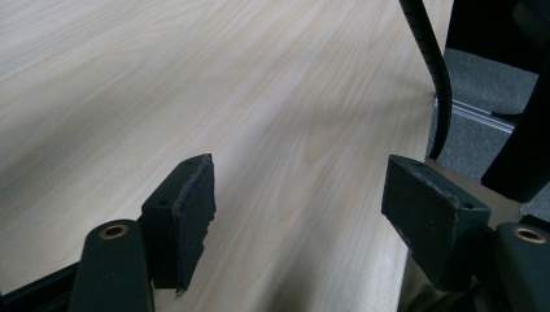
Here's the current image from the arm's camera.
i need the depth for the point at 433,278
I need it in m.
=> Depth: 0.074 meters.
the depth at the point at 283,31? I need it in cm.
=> I'd estimate 27.2 centimeters.
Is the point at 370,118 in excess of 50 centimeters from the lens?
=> No
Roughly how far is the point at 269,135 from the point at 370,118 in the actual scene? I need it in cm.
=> Best guess: 7.9 centimeters.
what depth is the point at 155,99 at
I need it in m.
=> The depth is 0.204 meters.
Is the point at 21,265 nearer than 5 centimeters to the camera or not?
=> No
